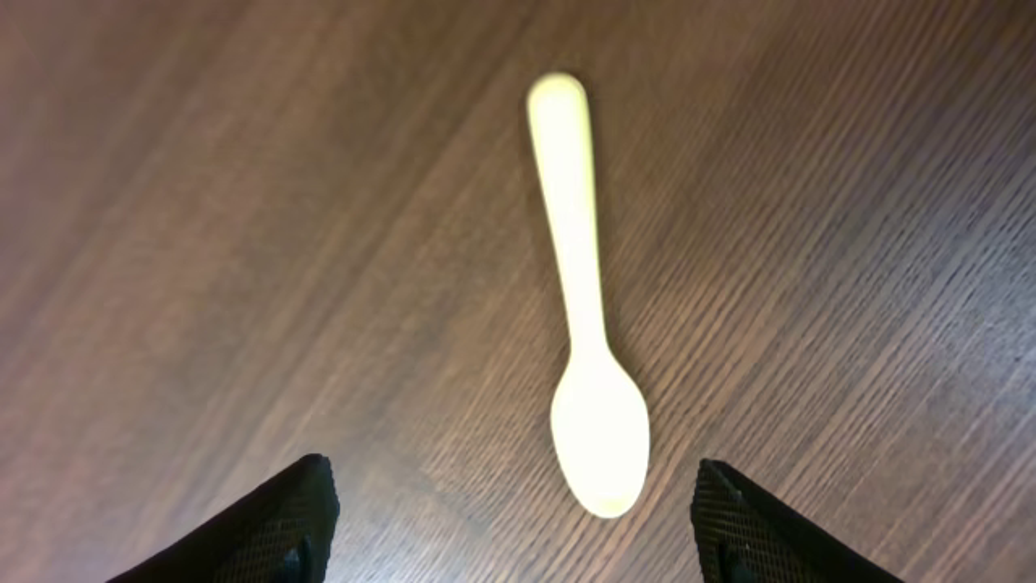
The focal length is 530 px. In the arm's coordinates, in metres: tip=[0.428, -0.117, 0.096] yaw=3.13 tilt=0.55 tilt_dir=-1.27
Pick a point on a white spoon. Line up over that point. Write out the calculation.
White spoon: at (599, 410)
Going straight down, the gripper lands at: (563, 410)
Offset right in the picture ≈ 0.013 m
Offset up in the picture ≈ 0.000 m
Picture right, in the arm's axes = (cos(yaw), sin(yaw)) = (cos(3.13), sin(3.13)) = (-1.000, 0.012)
Picture up, in the arm's axes = (-sin(yaw), cos(yaw)) = (-0.012, -1.000)
Move = offset right · picture right + offset up · picture up = 0.013 · (-1.000, 0.012) + 0.000 · (-0.012, -1.000) = (-0.013, 0.000) m
Goal = tip + move = (0.428, -0.117) + (-0.013, 0.000) = (0.415, -0.117) m
Length of the move = √((-0.013)² + 0.000²) = 0.013 m
Lined up already (within 0.02 m)? 0.013 < 0.02, so yes
